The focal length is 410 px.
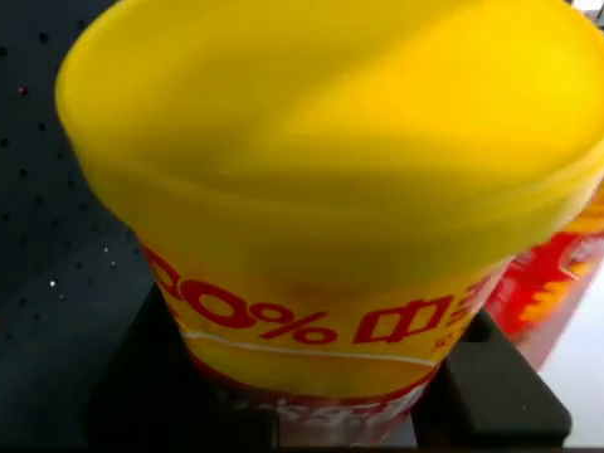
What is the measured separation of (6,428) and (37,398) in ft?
0.08

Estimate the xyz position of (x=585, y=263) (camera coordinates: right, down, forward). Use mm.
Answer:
(131, 17, 200)

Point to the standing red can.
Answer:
(571, 277)

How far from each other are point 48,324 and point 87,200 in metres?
0.12

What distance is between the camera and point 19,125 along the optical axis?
0.27 metres

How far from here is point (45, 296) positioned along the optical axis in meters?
0.33

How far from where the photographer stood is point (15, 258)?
0.989 ft

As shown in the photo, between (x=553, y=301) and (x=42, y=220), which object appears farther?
(x=42, y=220)

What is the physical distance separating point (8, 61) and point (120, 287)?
0.20m

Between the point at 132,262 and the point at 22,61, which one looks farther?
the point at 132,262

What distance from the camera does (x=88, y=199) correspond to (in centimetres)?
32.6

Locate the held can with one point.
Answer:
(345, 215)

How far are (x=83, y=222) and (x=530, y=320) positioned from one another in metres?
0.33

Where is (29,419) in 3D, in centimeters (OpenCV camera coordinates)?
(-19.8, 14.1, 27.8)

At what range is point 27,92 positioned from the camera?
0.869 ft

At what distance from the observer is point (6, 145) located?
0.880 ft

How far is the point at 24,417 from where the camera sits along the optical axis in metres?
0.28

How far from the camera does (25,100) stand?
26.6cm
